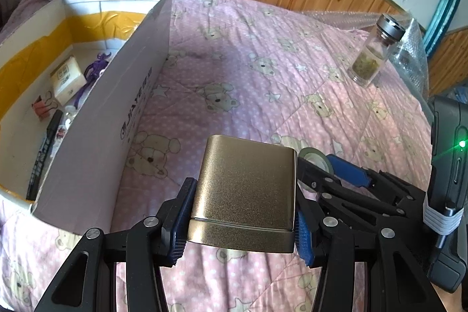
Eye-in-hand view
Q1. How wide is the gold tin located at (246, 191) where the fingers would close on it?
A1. It's about 4.7 centimeters across.

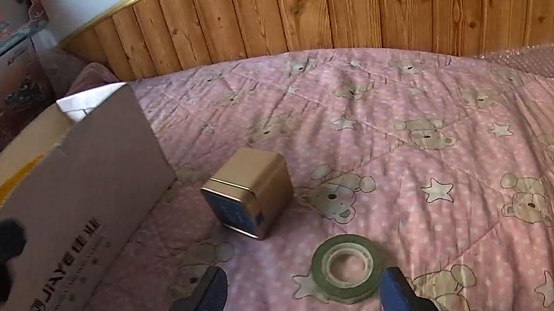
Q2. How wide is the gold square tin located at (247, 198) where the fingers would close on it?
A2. It's about 5.9 centimeters across.

